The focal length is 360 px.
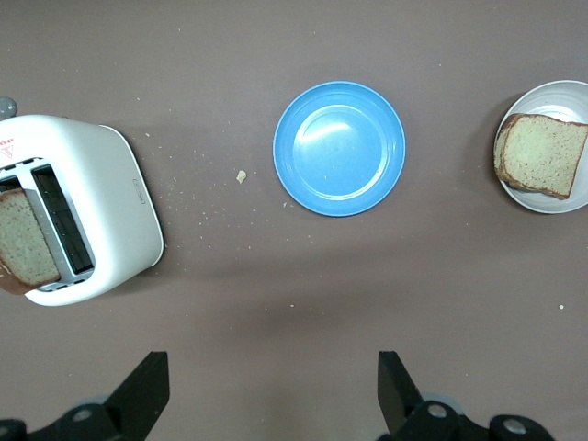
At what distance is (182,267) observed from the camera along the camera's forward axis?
0.578m

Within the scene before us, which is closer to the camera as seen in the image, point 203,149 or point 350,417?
point 203,149

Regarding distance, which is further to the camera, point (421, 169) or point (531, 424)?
point (421, 169)

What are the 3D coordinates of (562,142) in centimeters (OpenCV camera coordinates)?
(39.6, -12.2, 52.5)

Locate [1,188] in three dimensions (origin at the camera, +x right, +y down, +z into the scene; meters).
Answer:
(-0.338, -0.041, 0.404)

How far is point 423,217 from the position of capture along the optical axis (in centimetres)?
56.9

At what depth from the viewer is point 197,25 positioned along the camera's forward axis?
524 millimetres

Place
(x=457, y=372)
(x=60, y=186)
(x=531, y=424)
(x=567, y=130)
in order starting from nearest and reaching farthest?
(x=531, y=424)
(x=60, y=186)
(x=567, y=130)
(x=457, y=372)

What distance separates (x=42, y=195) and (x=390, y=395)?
44.2 cm

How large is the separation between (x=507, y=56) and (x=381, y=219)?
30.9cm

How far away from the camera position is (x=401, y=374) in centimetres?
12.6

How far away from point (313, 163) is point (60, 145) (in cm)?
32.8

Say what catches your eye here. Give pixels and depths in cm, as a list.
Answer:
- toaster (111, 211): 43.1 cm
- blue plate (340, 148): 54.4 cm

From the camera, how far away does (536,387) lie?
61.3 cm

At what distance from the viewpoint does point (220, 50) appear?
530 mm

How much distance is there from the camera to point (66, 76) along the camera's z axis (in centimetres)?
53.3

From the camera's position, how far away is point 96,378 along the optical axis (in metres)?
0.605

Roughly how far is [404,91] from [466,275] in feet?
1.021
